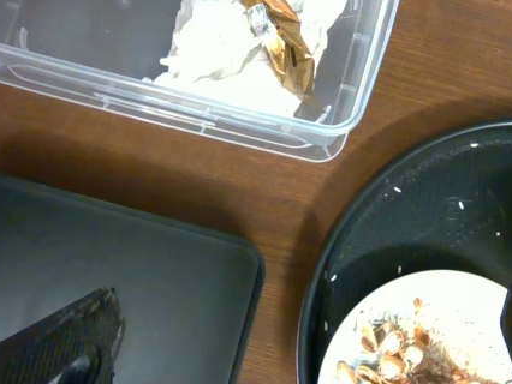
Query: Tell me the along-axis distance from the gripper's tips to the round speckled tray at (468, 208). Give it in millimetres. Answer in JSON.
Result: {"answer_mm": 202}
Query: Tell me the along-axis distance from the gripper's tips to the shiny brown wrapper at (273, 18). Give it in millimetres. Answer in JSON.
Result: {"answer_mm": 247}
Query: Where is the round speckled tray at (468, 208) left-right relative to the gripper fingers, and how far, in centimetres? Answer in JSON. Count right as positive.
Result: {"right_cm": 12.5}
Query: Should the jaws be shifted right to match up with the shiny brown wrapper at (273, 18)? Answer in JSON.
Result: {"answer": false}
